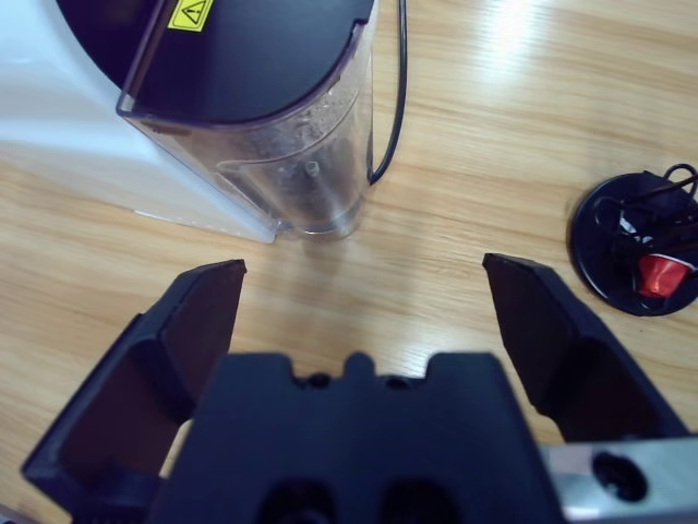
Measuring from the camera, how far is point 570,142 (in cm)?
26.5

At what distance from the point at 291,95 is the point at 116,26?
6.2 centimetres

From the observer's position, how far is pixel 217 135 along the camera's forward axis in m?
0.104

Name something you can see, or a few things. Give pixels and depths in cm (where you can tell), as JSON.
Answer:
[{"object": "black cable", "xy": [401, 95]}, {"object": "red capsule", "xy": [662, 277], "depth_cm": 20.9}]

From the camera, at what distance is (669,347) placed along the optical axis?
0.790ft

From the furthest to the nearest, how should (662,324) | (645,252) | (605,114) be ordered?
(605,114) → (662,324) → (645,252)

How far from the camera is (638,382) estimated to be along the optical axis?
0.204 ft

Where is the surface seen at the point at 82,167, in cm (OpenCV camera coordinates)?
(-14.4, -5.7, 16.6)

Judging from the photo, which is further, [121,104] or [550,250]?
[550,250]

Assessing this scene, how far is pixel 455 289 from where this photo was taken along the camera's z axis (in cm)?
25.6

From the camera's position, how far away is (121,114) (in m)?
0.102

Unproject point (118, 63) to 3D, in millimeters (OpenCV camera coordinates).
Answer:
(-76, -68, 100)

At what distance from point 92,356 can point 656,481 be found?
34.6 cm

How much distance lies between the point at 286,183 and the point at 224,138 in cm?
4.4

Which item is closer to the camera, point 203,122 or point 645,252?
point 203,122

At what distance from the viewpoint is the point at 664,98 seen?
265 mm

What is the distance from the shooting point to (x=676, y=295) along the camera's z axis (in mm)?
237

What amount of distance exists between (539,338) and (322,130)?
97mm
